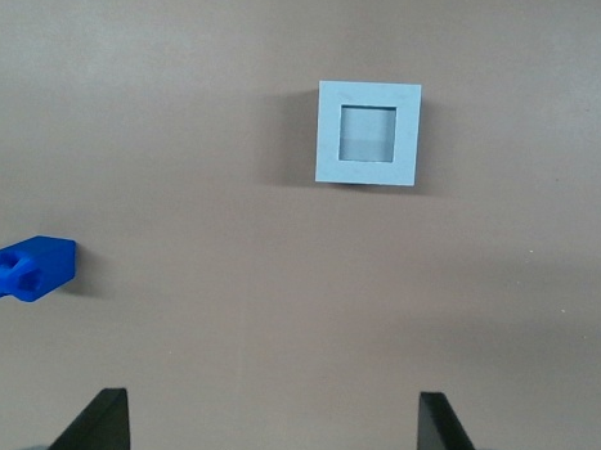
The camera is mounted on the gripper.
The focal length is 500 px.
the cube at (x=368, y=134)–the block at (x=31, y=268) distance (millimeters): 348
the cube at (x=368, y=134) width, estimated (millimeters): 89
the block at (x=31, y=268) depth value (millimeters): 477
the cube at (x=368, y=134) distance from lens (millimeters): 459
